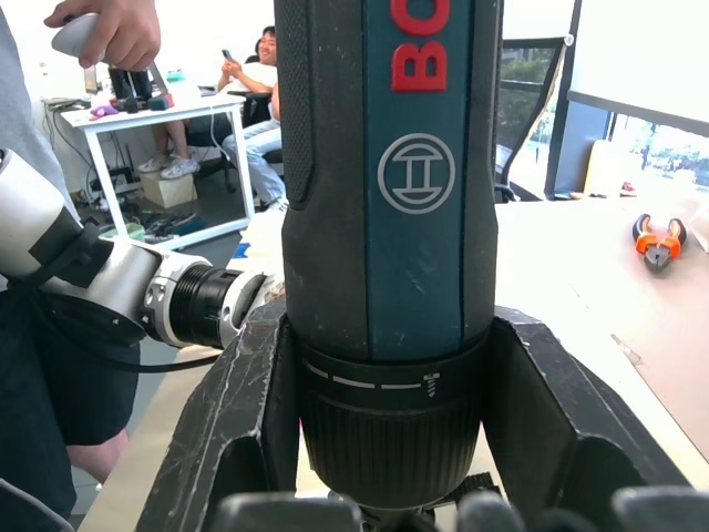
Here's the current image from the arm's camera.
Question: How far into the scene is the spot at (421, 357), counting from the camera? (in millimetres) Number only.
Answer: 71

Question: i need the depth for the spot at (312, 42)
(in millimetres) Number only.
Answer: 62

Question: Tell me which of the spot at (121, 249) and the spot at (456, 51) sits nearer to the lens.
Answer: spot at (456, 51)

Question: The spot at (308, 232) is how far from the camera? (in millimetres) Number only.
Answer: 70

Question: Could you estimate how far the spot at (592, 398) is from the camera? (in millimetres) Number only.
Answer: 61

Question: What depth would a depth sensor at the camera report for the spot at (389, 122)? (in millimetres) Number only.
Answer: 62

